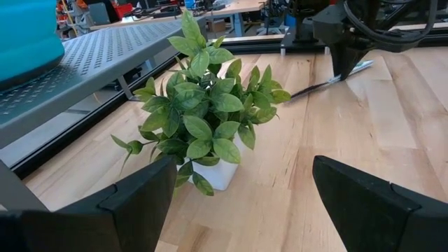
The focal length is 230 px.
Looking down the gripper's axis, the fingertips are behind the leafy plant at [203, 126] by 0.070 m.
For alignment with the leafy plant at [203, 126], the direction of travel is left.
